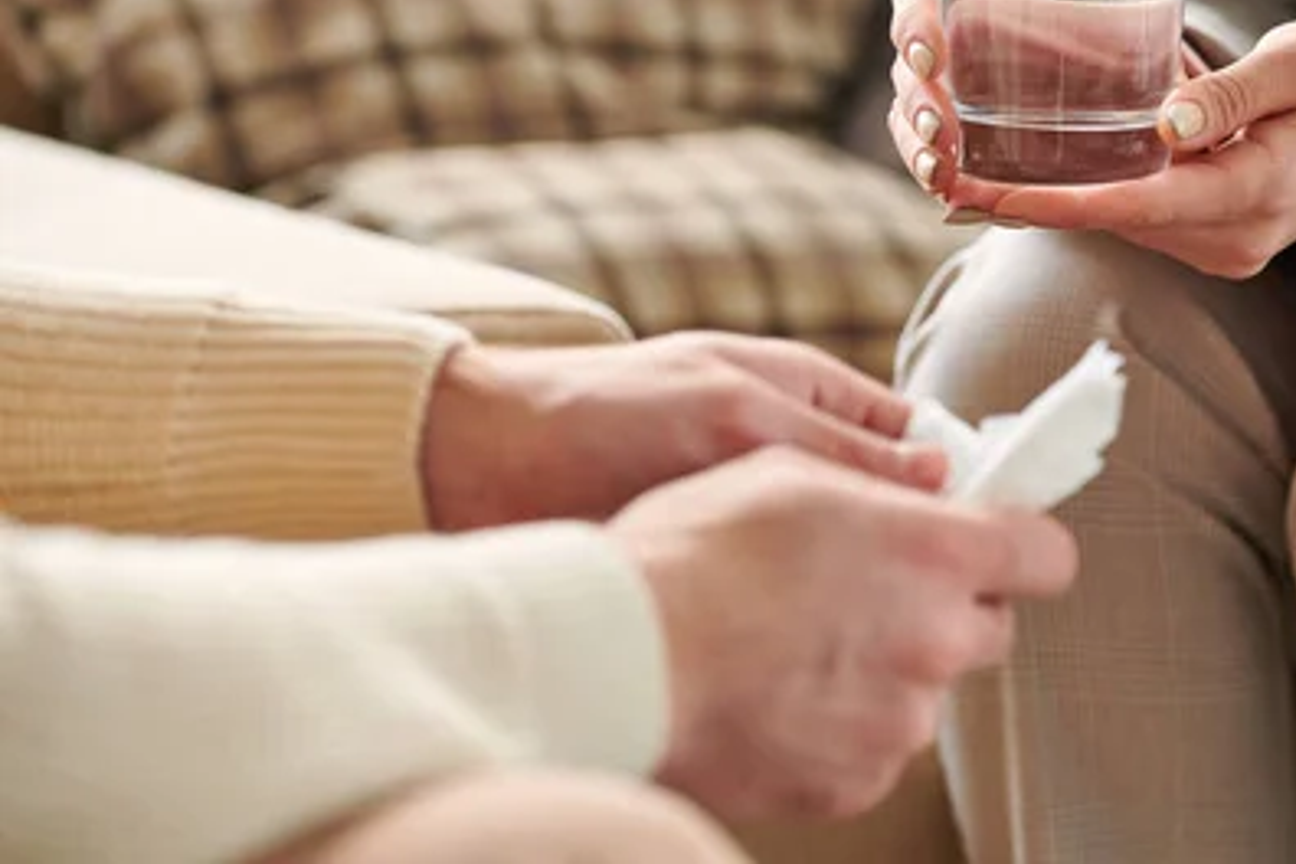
Report the depth value at the clear drinking glass at 1062,4. No need to be exact.
Answer: It's about 120 cm away.
Tell me the distance between the clear drinking glass at 1062,4 and the white tissue at 1032,440. No need to be exact.
Answer: Roughly 18 cm in a straight line.
